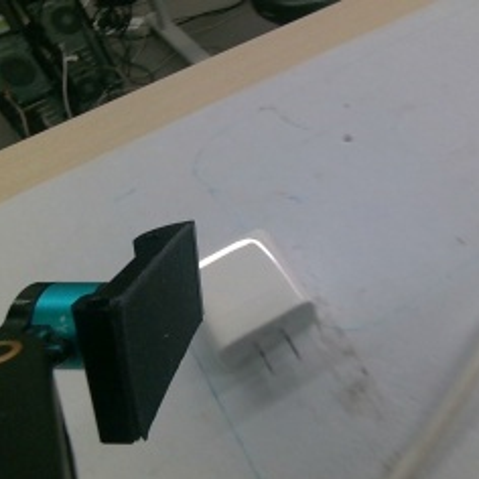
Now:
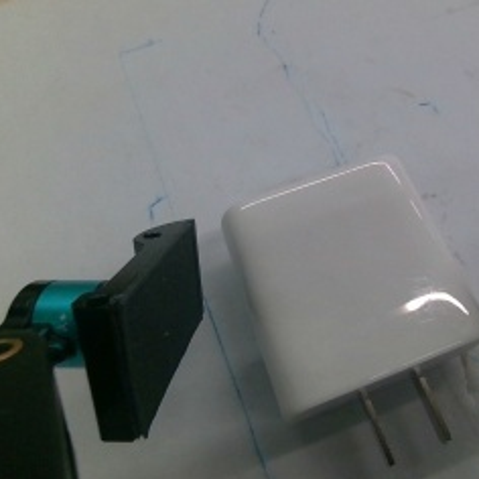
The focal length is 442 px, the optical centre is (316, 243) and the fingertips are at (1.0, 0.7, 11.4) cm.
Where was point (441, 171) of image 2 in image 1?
[302, 232]
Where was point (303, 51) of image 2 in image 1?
[222, 180]
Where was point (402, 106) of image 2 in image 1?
[280, 201]
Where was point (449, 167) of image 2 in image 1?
[306, 229]
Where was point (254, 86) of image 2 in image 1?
[195, 204]
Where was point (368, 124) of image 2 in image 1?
[261, 214]
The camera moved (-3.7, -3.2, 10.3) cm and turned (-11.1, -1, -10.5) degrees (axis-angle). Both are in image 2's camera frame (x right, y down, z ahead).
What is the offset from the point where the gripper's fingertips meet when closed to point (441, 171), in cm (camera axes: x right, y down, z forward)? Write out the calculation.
Same point in image 1: (302, 232)
Lens distortion: small
Without the rotation = (302, 232) rotated by (11.1, 1, 10.5) degrees = (320, 144)
Disparity in x = 320 - 441 = -121 px
Pixels from centre = 320 - 316 = 4 px
Depth = (focal length * move right - pixels from centre * move ahead) / disparity = (442 * (-3.7) - 4 * 10.3) / (-121) = (-1635.4 - 41.2) / (-121) = -1676.6 / (-121) = 13.9 cm
Right of the camera = (x - centre x) * depth / focal length = (441 - 316) * 13.9 / 442 = 3.9 cm
Down from the camera = (y - centre y) * depth / focal length = (171 - 243) * 13.9 / 442 = -2.3 cm
From the fingertips = (right, down, depth) - fingertips = (3.9, -2.3, 13.9) - (1.0, 0.7, 11.4) = (2.9, -3.0, 2.5) cm
Between the fingers? no
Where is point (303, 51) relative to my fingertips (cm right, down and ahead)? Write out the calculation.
Same point in image 1: (222, 180)
Lens distortion: small
Without the rotation = (222, 180) rotated by (11.1, 1, 10.5) degrees = (247, 73)
Disparity in x = 247 - 303 = -56 px
Pixels from centre = 247 - 316 = -69 px
Depth = (focal length * move right - pixels from centre * move ahead) / disparity = (442 * (-3.7) - (-69) * 10.3) / (-56) = (-1635.4 - (-710.7)) / (-56) = -924.7 / (-56) = 16.5 cm
Right of the camera = (x - centre x) * depth / focal length = (303 - 316) * 16.5 / 442 = -0.5 cm
Down from the camera = (y - centre y) * depth / focal length = (51 - 243) * 16.5 / 442 = -7.2 cm
From the fingertips = (right, down, depth) - fingertips = (-0.5, -7.2, 16.5) - (1.0, 0.7, 11.4) = (-1.5, -7.9, 5.1) cm
Between the fingers? no
